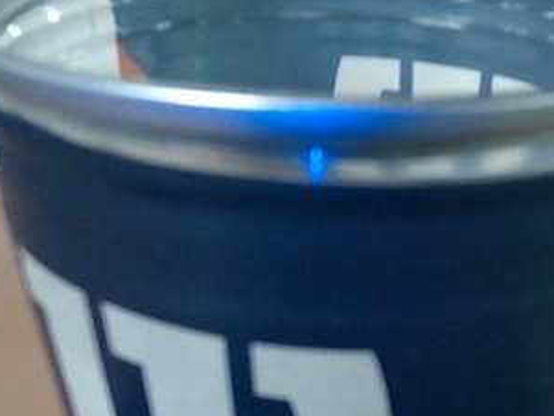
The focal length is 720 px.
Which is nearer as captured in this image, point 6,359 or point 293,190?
point 293,190

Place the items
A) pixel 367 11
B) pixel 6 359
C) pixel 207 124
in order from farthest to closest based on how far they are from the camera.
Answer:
pixel 6 359
pixel 367 11
pixel 207 124

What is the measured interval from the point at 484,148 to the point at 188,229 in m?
0.027

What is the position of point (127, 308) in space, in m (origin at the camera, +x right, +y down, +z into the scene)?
(-0.014, 0.010, 0.072)

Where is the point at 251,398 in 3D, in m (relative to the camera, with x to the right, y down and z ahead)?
(-0.003, 0.019, 0.070)

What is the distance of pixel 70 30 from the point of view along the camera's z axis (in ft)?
0.358

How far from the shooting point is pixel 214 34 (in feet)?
0.411

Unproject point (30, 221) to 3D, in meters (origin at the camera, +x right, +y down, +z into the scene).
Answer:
(-0.024, 0.002, 0.077)

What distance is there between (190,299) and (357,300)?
0.052 feet

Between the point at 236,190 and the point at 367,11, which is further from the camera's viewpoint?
the point at 367,11

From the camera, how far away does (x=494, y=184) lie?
61mm

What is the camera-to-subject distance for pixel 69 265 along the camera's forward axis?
0.245 feet

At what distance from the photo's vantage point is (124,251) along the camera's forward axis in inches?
2.73

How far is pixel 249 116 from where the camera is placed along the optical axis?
6.0cm

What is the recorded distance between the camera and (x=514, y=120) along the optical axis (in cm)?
5.9

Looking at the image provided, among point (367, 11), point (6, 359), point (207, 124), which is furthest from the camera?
point (6, 359)

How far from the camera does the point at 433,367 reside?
0.220 ft

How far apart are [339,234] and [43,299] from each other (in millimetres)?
37

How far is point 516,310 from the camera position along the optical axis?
0.066 metres

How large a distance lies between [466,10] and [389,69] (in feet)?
0.054

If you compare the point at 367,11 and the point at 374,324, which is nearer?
the point at 374,324

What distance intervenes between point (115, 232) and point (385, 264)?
0.082 ft
